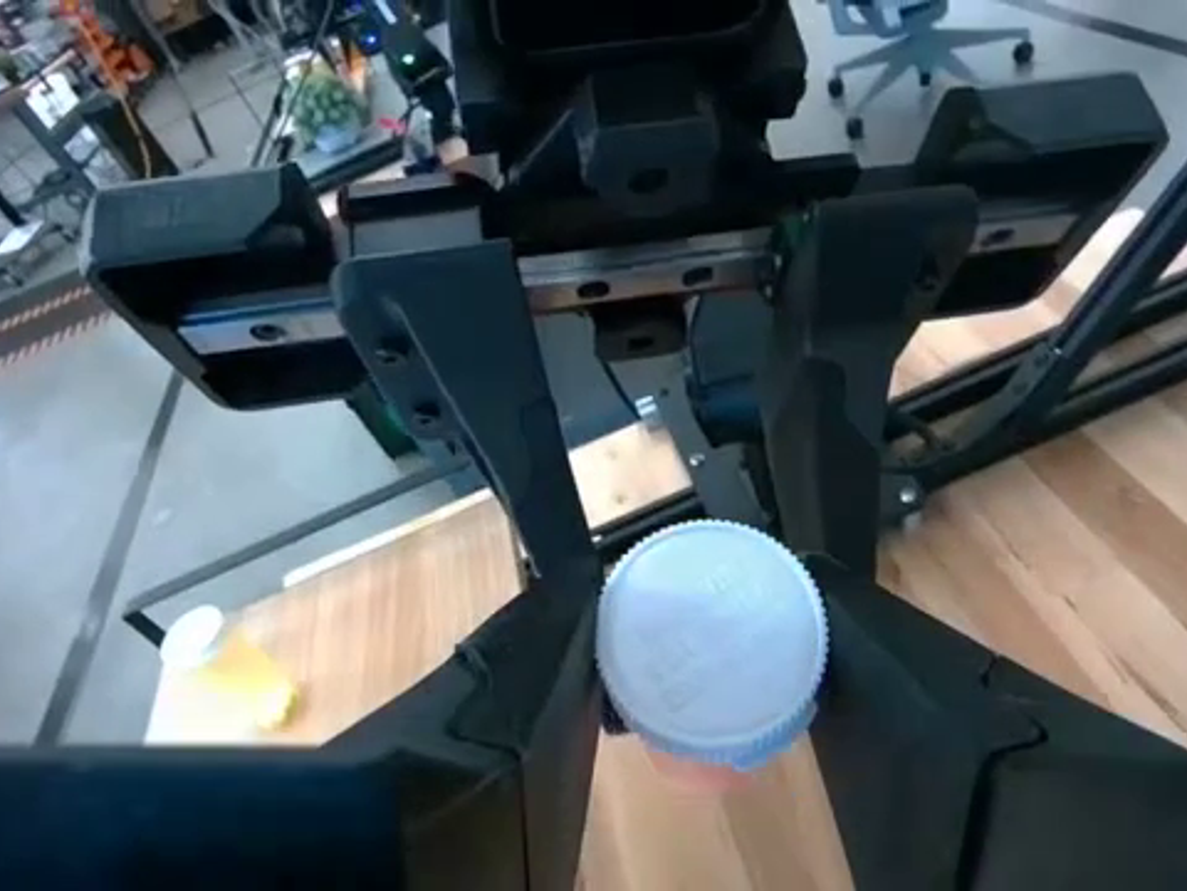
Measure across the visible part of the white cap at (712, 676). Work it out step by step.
Actual size ≈ 2.8 cm
Opposite edges: (712, 520), (712, 768)
Size in pixels = 768 - 520 = 248 px
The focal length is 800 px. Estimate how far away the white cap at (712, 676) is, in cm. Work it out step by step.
Distance = focal length * actual size / size in pixels = 800 * 2.8 / 248 = 9.0 cm
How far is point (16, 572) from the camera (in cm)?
247.3
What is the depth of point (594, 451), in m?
0.634
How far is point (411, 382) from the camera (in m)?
0.161
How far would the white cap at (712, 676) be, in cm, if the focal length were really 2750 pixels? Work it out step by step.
Distance = focal length * actual size / size in pixels = 2750 * 2.8 / 248 = 31.0 cm
